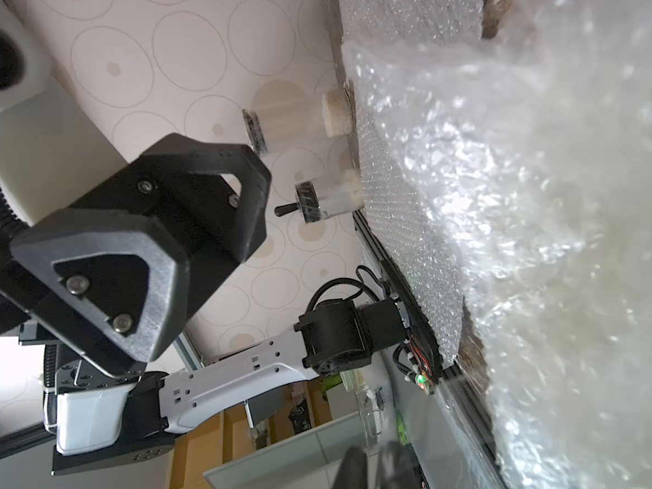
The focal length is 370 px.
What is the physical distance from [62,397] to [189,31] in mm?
496

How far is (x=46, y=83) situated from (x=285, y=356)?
38.2cm

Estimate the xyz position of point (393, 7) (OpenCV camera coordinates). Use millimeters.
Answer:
(55, -174, 292)

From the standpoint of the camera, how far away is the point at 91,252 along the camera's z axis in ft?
0.451

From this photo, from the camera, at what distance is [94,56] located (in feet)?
1.931

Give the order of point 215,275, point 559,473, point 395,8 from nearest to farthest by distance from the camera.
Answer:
1. point 559,473
2. point 215,275
3. point 395,8

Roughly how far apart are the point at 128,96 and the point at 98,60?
5.4 cm

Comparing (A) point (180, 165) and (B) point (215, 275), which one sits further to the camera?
(B) point (215, 275)

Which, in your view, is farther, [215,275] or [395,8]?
[395,8]

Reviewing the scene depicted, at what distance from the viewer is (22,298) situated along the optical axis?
16.9 cm

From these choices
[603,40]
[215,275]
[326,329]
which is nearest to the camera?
[603,40]

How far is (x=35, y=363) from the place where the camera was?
77.1 cm

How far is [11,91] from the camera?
162mm

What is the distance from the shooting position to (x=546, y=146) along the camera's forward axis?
0.062m

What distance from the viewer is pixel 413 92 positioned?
0.089 metres

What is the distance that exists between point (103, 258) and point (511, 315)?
0.156m

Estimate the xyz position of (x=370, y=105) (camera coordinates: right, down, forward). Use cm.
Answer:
(1.5, -4.0, 11.5)

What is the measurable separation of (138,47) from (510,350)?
0.659 meters

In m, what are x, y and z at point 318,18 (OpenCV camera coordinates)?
(-0.007, -0.341, 0.616)

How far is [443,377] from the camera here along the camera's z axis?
444 millimetres

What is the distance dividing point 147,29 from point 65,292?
1.808 feet

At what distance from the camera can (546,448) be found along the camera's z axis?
0.304ft
